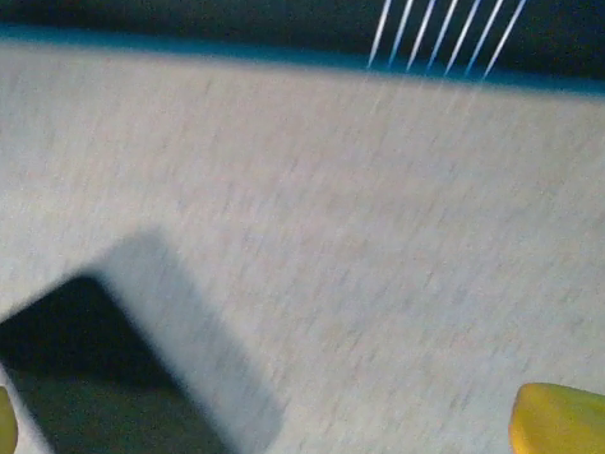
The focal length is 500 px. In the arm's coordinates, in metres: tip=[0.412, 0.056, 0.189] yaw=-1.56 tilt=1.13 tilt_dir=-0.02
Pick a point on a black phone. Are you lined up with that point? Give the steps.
Black phone: pixel (114, 413)
Spot straight below the gripper: below the image
Gap right in the image ≈ -0.061 m
Gap up in the image ≈ 0.051 m
Image right, in the arm's axes = (cos(yaw), sin(yaw)) = (cos(-1.56), sin(-1.56)) = (0.011, -1.000)
Image up, in the arm's axes = (-sin(yaw), cos(yaw)) = (1.000, 0.011)
Move = gap right * image right + gap up * image up = -0.061 * (0.011, -1.000) + 0.051 * (1.000, 0.011) = (0.050, 0.062) m
Goal = tip + move = (0.412, 0.056) + (0.050, 0.062) = (0.462, 0.118) m
Distance to move = sqrt(0.050^2 + 0.062^2) = 0.080 m
Lined up (within 0.02 m)? 0.080 >= 0.02, so no
